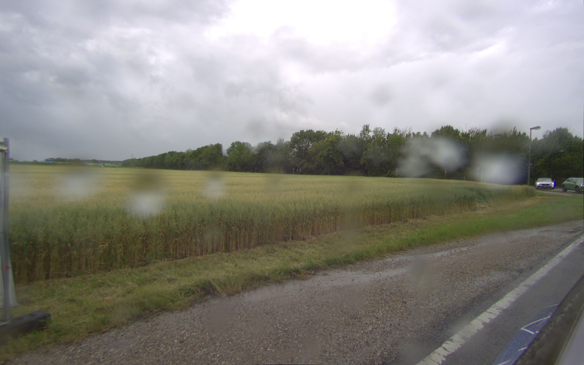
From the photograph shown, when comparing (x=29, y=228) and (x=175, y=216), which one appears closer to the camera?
(x=29, y=228)

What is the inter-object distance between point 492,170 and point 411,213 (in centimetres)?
5809

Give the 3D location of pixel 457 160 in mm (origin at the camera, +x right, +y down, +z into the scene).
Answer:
(34227, -3528, 61009)

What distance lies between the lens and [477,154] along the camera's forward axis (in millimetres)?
59168

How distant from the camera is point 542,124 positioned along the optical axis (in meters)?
29.1

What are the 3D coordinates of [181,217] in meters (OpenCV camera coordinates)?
(-2.28, 0.78, 6.45)

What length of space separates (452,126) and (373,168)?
20.3 metres

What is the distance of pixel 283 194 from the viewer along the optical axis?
435 inches

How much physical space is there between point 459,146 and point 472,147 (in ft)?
11.0

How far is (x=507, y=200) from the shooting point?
63.9ft

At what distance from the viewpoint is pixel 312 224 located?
28.3 ft

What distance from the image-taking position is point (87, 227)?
5.25m

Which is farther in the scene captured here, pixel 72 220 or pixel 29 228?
pixel 72 220

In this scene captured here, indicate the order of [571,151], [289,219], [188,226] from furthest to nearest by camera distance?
[571,151] > [289,219] > [188,226]

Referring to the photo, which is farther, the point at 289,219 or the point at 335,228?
the point at 335,228

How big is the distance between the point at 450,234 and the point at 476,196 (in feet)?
33.2

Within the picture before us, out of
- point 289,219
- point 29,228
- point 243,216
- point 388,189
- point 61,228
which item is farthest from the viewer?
point 388,189

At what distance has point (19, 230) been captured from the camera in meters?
4.76

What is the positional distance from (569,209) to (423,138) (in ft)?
202

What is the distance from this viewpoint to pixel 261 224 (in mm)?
8019

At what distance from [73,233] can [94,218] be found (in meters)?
0.58

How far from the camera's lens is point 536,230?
9.12 meters

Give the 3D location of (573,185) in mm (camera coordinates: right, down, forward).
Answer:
(29972, 640, 31725)
